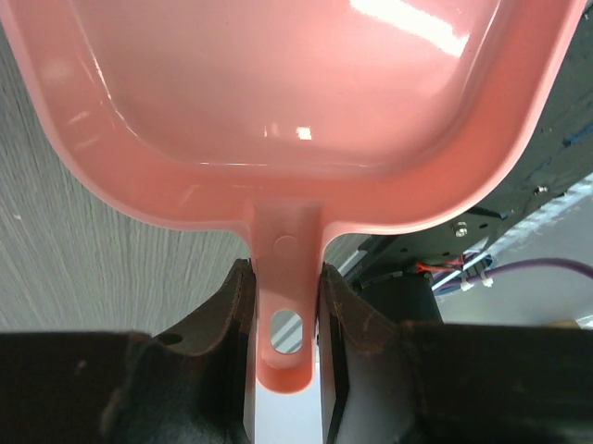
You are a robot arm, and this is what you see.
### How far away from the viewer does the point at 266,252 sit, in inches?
Somewhere near 5 in.

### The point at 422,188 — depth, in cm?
Close to 12 cm.

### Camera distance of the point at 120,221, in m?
It's about 0.21 m away.

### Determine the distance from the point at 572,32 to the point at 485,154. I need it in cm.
I get 4 cm.

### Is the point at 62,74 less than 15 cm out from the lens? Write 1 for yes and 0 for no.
1

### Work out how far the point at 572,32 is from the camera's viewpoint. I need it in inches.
Maybe 3 in.

